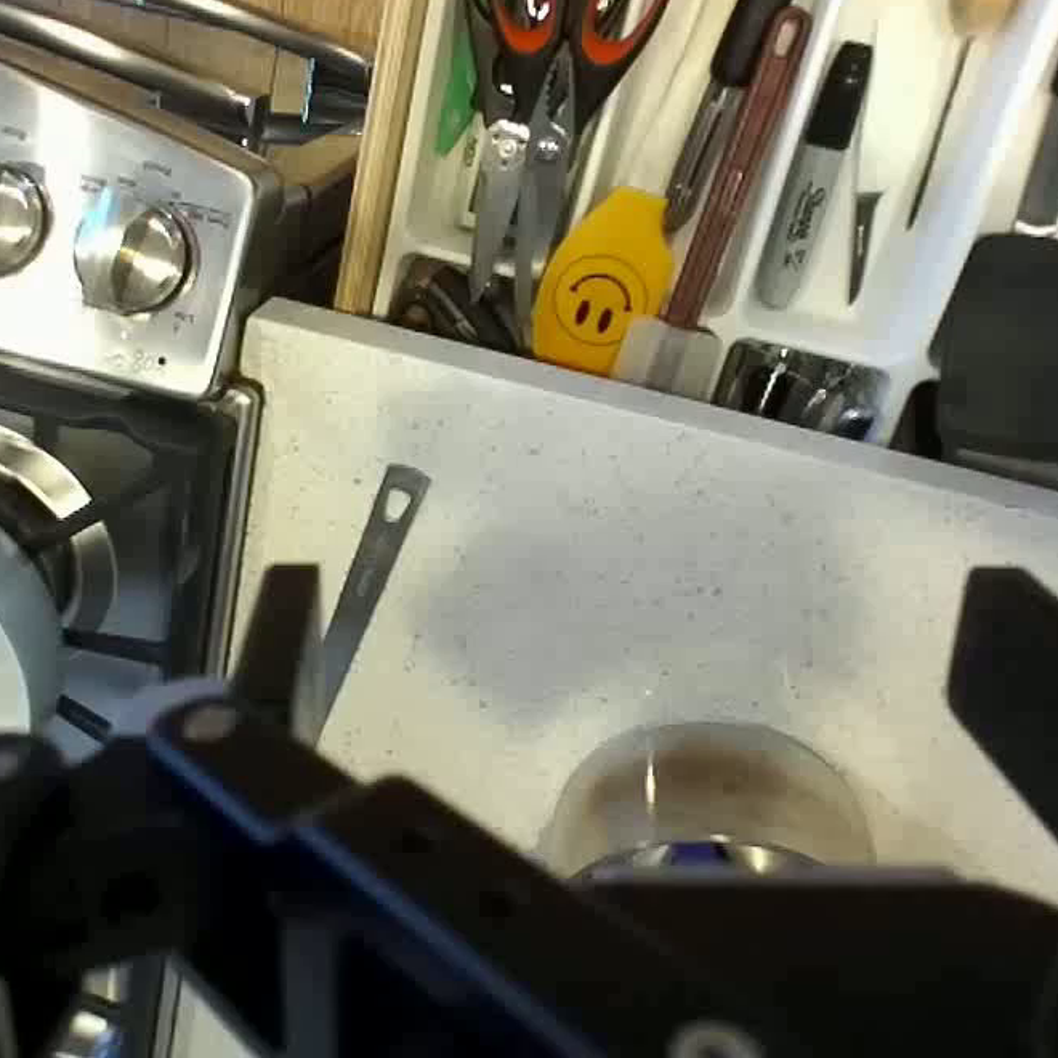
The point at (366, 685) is 0 centimetres above the work surface.
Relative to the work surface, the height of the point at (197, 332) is 2 centimetres.
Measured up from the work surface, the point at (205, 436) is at 3 centimetres.
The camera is 51 centimetres above the work surface.
